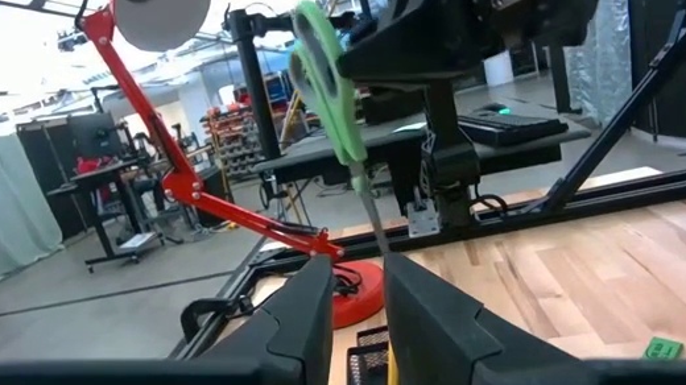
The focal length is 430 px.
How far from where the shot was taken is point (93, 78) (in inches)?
190.20

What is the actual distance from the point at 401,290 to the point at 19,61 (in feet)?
19.181

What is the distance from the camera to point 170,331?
8.192ft

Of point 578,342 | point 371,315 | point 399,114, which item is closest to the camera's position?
point 578,342

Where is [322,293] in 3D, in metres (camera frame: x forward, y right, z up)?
(0.081, -0.004, -0.019)

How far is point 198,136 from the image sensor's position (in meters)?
4.849

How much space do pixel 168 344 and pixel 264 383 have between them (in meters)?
2.646

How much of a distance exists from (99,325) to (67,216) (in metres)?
2.604

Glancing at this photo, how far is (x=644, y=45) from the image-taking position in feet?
11.039

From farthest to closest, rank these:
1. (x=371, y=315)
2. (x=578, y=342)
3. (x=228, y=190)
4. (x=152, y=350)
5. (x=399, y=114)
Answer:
(x=228, y=190)
(x=152, y=350)
(x=399, y=114)
(x=371, y=315)
(x=578, y=342)

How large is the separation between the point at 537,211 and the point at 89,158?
4.377m

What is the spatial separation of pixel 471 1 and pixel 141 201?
15.163 ft

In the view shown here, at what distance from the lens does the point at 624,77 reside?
3556 mm

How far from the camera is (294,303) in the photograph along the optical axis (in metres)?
0.075

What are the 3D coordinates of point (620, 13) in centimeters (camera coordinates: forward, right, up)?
(349.4, 219.1, 141.4)

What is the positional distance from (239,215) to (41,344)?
3.068 m

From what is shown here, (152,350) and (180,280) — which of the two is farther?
(180,280)

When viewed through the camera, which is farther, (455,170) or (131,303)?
(131,303)

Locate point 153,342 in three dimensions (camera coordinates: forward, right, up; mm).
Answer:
(2419, -1109, -877)

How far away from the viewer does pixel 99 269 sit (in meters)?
4.149

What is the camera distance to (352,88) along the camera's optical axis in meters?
0.248

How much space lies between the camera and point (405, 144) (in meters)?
0.997

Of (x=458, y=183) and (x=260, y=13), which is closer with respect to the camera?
(x=458, y=183)
